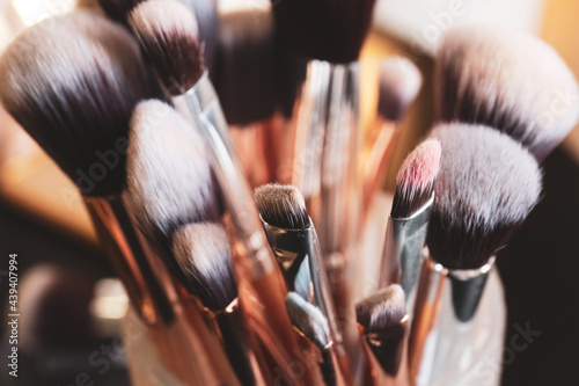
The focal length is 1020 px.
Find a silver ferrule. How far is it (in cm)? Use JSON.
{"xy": [226, 169], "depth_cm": 28.7}
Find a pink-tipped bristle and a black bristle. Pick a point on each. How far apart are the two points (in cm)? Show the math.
Pink-tipped bristle: at (416, 179), depth ≈ 22.6 cm
Black bristle: at (281, 206), depth ≈ 22.5 cm
Difference in the image plane ≈ 3.0 cm
Depth difference = 22.6 - 22.5 = 0.1 cm
Straight-line distance = sqrt(difference in the image plane^2 + depth difference^2) = sqrt(3.0^2 + 0.1^2) = 3.0 cm
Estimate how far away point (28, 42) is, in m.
0.26
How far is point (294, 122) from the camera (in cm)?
31.6
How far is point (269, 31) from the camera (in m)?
0.30
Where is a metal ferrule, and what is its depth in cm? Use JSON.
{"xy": [444, 307], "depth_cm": 26.7}
